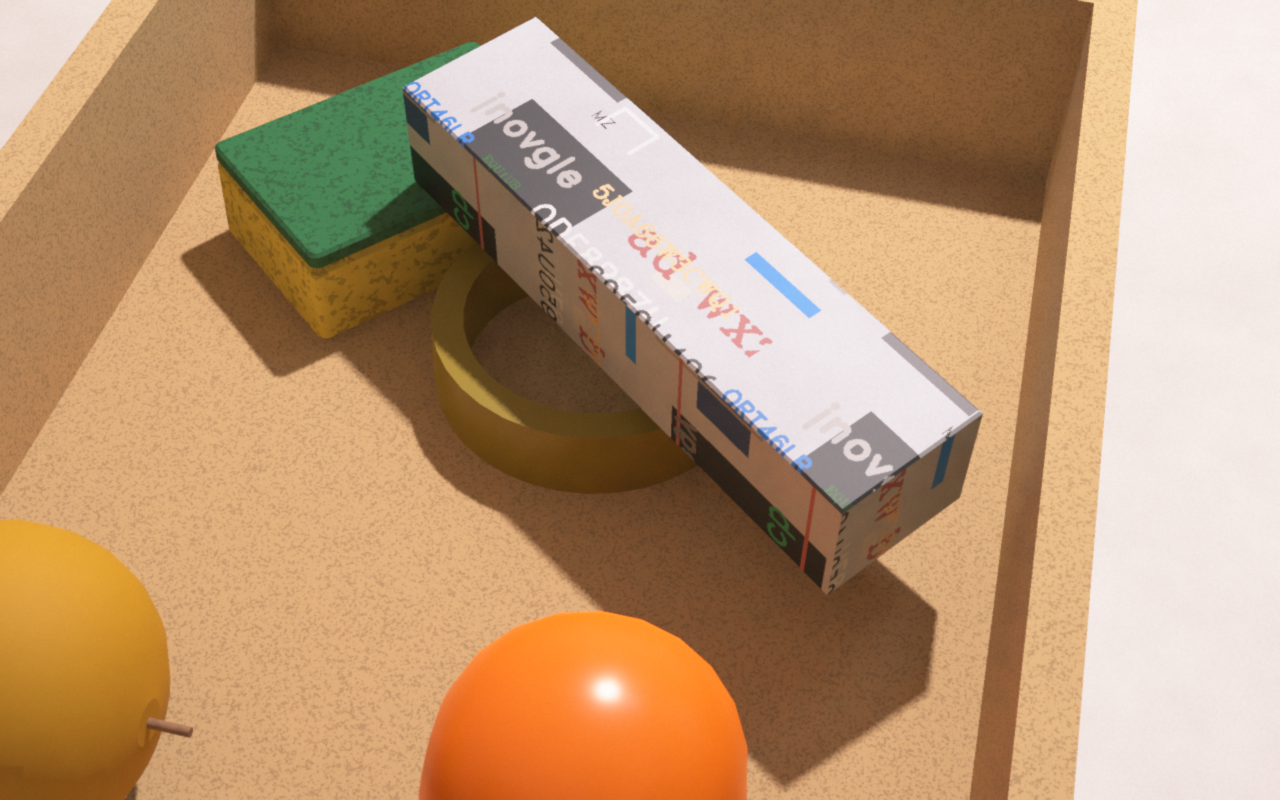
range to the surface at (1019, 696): 38.4 centimeters
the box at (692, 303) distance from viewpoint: 46.4 centimeters
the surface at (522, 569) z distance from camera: 49.1 centimeters
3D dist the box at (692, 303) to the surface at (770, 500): 5.5 centimeters
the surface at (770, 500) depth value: 45.6 centimeters
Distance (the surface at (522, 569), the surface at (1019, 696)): 15.7 centimeters
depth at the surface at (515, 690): 37.8 centimeters
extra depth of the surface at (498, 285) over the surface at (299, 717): 9.1 centimeters
